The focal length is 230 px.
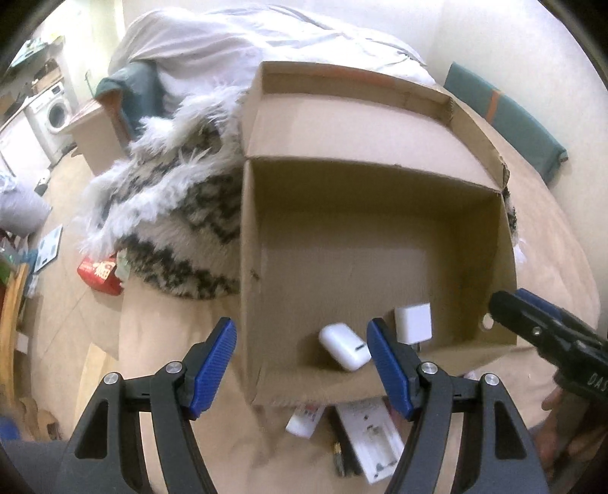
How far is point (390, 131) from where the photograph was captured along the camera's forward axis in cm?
21.1

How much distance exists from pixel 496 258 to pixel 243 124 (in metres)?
0.297

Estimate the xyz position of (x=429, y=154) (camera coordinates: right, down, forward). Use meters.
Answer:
(0.133, -0.108, 0.199)

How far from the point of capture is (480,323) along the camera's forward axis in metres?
0.227

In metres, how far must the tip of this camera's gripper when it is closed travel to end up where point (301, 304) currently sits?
0.119

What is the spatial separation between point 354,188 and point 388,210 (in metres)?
0.076

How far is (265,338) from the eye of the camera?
0.236 meters

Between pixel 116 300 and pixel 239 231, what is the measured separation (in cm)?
78.9

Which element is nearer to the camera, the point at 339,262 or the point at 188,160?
the point at 188,160

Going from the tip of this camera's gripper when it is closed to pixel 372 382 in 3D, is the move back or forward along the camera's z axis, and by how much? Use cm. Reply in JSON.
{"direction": "forward", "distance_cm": 3.7}

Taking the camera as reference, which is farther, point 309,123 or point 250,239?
point 309,123

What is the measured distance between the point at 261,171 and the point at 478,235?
0.268 metres

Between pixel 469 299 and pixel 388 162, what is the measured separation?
0.710ft

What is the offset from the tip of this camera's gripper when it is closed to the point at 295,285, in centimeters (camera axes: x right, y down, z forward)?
(-0.7, -0.5, 12.1)

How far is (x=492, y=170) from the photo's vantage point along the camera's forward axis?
200 mm

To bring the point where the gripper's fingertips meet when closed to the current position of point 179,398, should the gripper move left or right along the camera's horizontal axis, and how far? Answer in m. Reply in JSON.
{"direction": "left", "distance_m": 0.040}

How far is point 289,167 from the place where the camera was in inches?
6.93

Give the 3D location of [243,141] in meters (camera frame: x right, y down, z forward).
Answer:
(-0.044, -0.089, 0.158)

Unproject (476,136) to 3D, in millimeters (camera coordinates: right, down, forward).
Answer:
(236, -163, 217)

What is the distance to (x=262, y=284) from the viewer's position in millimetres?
248

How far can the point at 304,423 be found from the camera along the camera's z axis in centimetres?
17.9

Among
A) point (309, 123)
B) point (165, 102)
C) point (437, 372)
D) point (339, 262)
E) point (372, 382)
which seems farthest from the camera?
point (165, 102)

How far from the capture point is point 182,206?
0.690ft

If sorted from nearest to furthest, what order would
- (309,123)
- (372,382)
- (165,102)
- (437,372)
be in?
1. (437,372)
2. (372,382)
3. (309,123)
4. (165,102)

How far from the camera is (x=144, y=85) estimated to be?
0.275 m

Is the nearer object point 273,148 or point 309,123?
point 273,148

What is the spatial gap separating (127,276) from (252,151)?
0.252m
